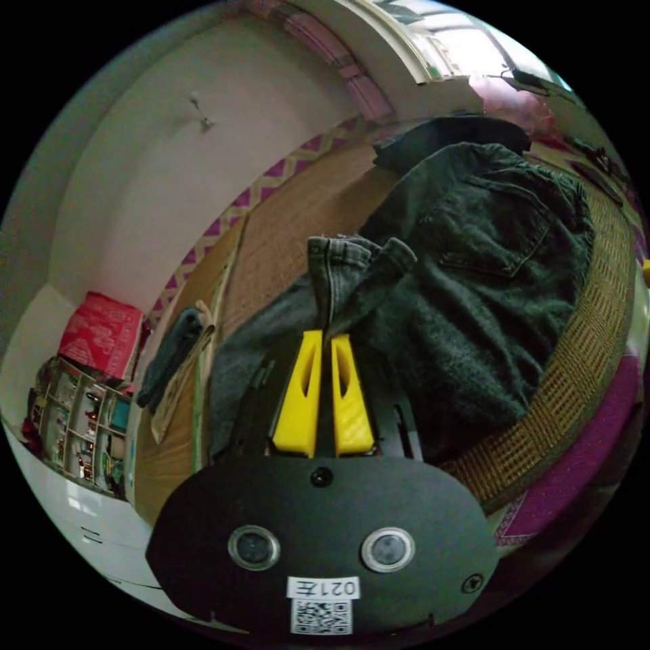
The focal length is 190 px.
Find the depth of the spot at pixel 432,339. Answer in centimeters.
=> I'd say 17.7 cm.
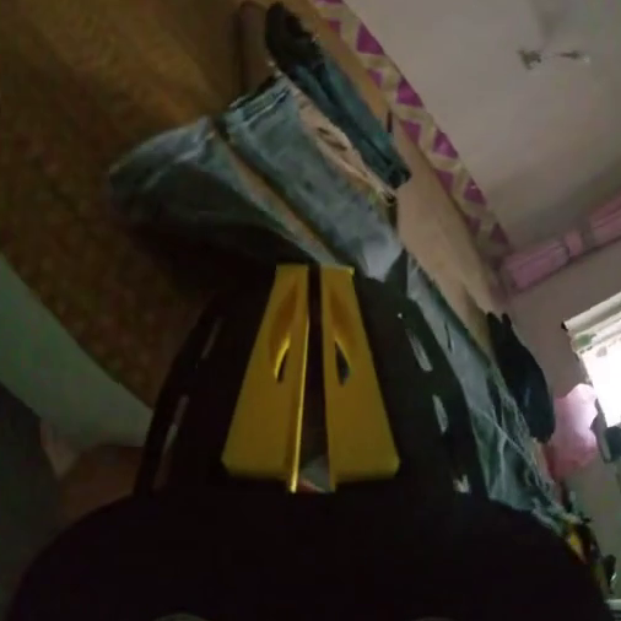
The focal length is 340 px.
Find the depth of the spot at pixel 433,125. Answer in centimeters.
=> I'd say 203.8 cm.
